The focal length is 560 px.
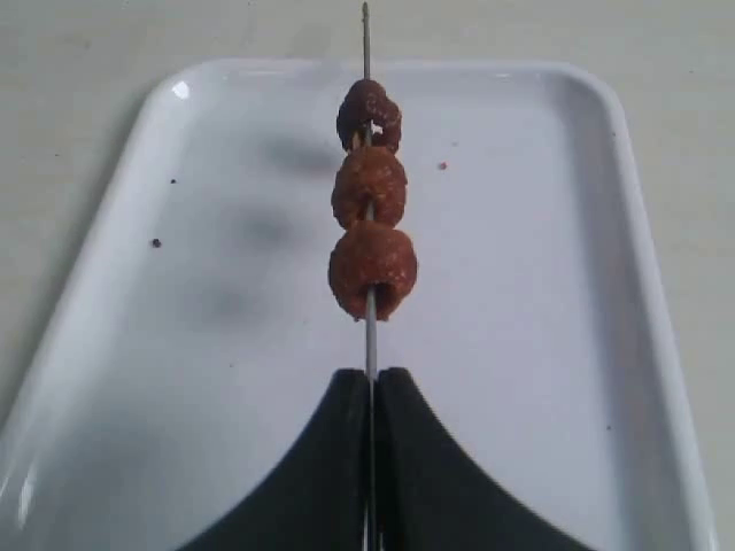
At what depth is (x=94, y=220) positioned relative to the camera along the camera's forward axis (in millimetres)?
210

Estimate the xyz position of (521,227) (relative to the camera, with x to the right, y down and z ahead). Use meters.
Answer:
(0.056, -0.009, 0.205)

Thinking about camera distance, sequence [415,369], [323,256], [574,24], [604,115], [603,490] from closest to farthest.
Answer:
[603,490]
[415,369]
[323,256]
[604,115]
[574,24]

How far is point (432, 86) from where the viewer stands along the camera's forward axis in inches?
9.65

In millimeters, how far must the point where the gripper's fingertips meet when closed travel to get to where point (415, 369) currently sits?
58

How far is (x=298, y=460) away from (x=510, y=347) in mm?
113

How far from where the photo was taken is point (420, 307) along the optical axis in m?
0.19

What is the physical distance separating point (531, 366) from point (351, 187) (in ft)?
0.29

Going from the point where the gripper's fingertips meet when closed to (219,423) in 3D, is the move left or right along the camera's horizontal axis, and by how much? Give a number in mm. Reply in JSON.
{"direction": "left", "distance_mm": 45}

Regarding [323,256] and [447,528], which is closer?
[447,528]

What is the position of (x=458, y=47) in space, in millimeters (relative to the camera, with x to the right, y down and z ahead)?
(43, -96, 266)

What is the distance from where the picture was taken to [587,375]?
0.568 feet

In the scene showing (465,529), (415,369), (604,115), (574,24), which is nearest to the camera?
(465,529)

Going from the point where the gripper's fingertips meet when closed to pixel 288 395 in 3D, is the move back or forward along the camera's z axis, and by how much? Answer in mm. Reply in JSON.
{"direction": "forward", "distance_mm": 54}

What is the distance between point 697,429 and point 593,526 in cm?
4.3

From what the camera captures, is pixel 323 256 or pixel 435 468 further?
pixel 323 256

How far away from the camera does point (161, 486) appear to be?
0.530 ft

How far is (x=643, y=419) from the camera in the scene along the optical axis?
16.3 centimetres

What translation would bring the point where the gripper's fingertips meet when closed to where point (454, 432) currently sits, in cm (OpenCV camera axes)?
(2.4, 1.9, 4.5)

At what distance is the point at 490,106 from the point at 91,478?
198 mm

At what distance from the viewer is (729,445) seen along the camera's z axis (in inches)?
6.32

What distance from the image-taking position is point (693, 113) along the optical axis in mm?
233

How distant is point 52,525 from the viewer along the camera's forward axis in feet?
0.52

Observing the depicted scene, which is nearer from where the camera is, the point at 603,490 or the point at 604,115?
the point at 603,490

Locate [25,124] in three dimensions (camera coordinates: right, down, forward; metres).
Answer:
(-0.150, -0.057, 0.251)

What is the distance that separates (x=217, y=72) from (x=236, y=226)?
0.281 ft

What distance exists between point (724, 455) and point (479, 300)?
0.263 ft
